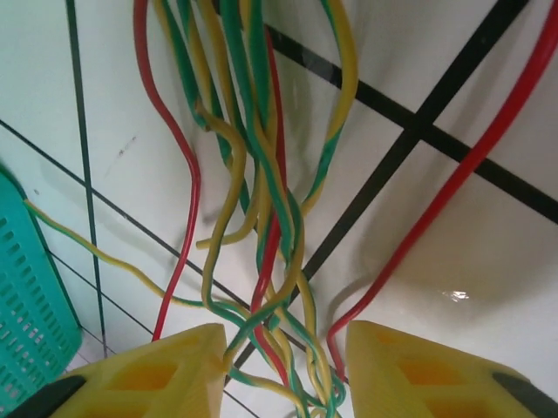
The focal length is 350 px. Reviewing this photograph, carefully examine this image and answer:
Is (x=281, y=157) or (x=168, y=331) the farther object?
(x=168, y=331)

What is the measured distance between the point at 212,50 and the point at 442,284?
0.272 ft

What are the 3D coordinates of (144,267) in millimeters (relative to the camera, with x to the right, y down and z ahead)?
(-67, 28, 171)

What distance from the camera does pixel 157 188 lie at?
12.8 centimetres

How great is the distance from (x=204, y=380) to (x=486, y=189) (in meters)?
0.071

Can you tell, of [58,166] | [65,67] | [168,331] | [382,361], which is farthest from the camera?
[168,331]

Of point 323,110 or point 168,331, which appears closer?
point 323,110

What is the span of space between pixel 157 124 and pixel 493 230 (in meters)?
0.097

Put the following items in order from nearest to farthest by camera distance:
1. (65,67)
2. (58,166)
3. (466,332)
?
(466,332) → (65,67) → (58,166)

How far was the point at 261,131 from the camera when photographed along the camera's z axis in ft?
0.246

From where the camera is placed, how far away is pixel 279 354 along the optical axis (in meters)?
0.124

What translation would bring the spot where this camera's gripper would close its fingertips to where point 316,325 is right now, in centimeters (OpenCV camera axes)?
(1.1, 0.7, 3.2)

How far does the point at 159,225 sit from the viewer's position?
0.465 ft

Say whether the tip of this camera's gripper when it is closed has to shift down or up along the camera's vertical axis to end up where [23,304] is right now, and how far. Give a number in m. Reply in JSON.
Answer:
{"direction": "down", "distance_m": 0.024}

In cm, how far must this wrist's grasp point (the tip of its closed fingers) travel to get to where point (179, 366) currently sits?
3.3

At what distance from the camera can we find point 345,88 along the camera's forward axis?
0.233 feet

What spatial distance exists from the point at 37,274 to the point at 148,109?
0.581ft

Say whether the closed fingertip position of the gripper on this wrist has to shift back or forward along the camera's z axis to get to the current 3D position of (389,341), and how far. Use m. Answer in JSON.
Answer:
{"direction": "back", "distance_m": 0.017}

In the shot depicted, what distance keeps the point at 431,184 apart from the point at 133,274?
6.20 inches

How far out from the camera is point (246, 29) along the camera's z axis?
0.071m

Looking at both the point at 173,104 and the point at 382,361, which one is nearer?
the point at 382,361

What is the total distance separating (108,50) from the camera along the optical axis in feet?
0.332

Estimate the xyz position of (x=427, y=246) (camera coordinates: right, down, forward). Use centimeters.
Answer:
(3.7, 0.9, 8.5)

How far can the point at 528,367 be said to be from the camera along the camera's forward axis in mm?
90

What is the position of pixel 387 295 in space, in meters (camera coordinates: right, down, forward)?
(0.032, 0.024, 0.100)

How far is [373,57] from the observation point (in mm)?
68
